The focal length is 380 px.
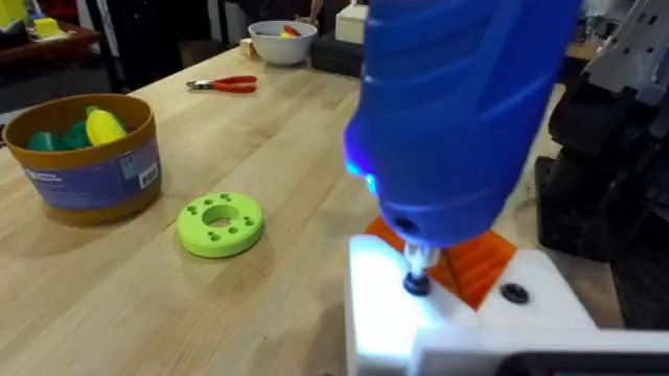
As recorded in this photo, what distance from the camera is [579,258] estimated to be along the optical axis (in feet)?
1.331

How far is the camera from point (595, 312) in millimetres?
348

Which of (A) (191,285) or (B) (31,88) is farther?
(B) (31,88)

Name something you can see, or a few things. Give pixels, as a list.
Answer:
- white plastic mount [450,320]

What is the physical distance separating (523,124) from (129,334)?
1.075ft

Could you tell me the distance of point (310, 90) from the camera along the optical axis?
0.752 metres

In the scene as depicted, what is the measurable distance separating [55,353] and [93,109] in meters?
0.260

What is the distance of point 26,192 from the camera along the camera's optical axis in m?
0.453

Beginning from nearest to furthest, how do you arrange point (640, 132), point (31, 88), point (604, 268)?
point (640, 132), point (604, 268), point (31, 88)

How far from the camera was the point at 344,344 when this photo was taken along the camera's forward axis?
0.312 metres

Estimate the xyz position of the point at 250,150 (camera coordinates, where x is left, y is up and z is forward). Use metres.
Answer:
(0.118, 0.059, 0.551)

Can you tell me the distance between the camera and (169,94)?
70.4cm

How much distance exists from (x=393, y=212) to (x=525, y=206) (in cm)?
42.6

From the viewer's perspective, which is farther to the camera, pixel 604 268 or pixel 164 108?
pixel 164 108

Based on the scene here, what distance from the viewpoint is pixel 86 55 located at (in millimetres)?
3323

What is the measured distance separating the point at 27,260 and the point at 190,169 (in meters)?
0.200

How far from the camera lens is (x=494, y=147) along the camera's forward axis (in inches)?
4.20

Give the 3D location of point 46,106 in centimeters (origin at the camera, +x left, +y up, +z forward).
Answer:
(31.9, 9.6, 42.6)
